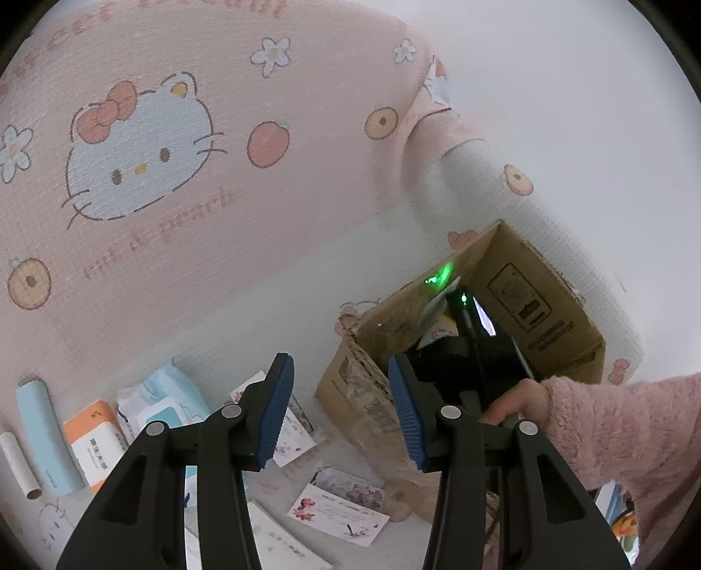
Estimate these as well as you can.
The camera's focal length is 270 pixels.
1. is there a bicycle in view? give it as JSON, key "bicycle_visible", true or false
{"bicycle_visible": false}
2. what depth is pixel (248,468) at
Answer in a sentence.
The estimated depth of pixel (248,468) from the camera is 66 mm.
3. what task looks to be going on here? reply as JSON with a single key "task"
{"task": "handling items in a cardboard box with a hand-held device"}
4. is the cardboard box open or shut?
open
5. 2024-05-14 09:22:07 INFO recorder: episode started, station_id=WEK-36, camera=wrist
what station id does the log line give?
The station id in the log is WEK-36.
6. Tell me the distance from the viewpoint to the spot at (306,272). Answer in a sentence.
Measured from the camera, the spot at (306,272) is 410 mm away.
